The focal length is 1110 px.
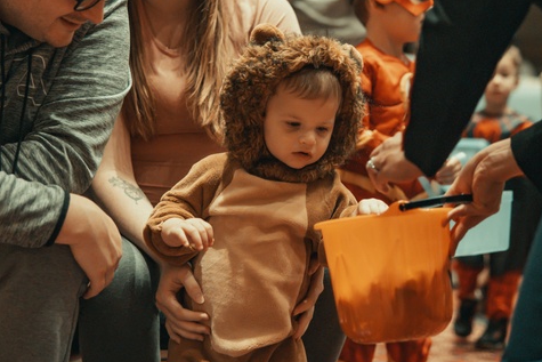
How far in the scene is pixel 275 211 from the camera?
1.83 metres

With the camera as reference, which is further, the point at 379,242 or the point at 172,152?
the point at 172,152

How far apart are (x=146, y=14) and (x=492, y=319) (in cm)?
247

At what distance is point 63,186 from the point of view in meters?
1.78

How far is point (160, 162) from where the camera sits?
209cm

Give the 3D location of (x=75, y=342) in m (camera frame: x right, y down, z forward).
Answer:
(-0.33, 0.27, 1.91)

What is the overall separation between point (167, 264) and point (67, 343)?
0.65 ft

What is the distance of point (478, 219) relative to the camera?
1591 mm

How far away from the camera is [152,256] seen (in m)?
1.87

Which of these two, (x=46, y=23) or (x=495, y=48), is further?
(x=46, y=23)

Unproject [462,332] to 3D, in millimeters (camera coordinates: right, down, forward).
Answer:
(760, 600, 4429)

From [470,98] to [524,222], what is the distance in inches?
111

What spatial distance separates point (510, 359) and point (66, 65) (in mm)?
940

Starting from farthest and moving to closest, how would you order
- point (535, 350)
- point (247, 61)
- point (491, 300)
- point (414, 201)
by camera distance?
point (491, 300), point (247, 61), point (414, 201), point (535, 350)

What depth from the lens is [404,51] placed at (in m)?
2.89

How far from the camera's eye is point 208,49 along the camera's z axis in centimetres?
208

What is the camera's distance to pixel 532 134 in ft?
4.55

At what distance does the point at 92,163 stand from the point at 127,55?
218 millimetres

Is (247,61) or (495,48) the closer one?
(495,48)

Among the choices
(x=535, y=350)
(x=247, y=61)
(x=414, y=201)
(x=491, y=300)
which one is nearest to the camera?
(x=535, y=350)

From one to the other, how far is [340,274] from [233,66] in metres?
0.43

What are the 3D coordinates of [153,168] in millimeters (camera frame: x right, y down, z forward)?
(-220, -24, 2087)

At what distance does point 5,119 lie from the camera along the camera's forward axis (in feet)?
5.94
